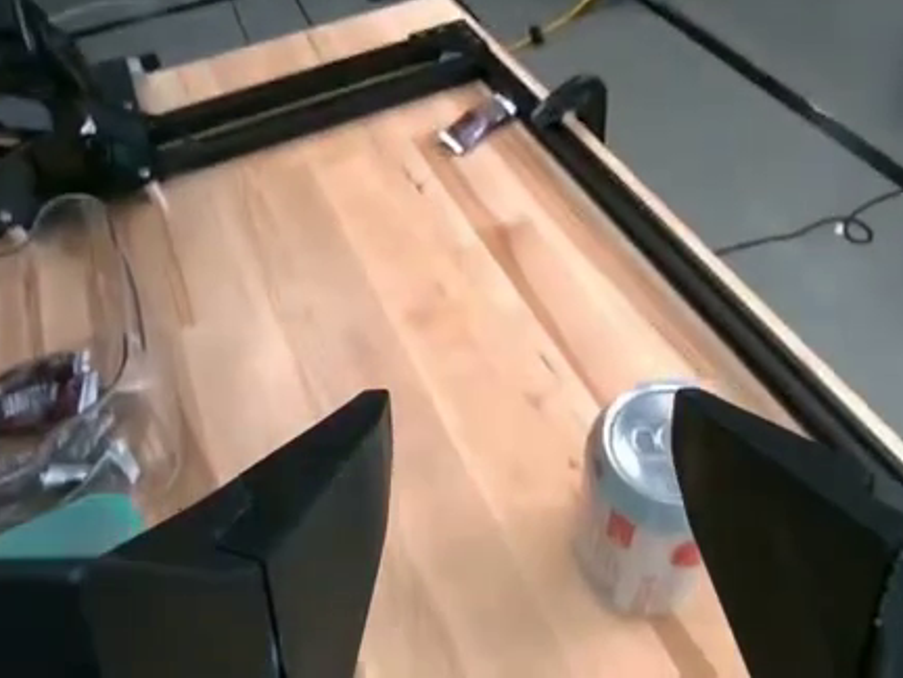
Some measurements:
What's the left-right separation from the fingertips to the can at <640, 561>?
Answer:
2.2 in to the right
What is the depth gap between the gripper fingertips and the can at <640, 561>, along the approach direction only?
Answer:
5.0 in
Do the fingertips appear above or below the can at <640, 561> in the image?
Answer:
above
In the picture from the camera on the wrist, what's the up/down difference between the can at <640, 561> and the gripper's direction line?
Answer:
5.6 in down
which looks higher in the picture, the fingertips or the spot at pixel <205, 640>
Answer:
the fingertips
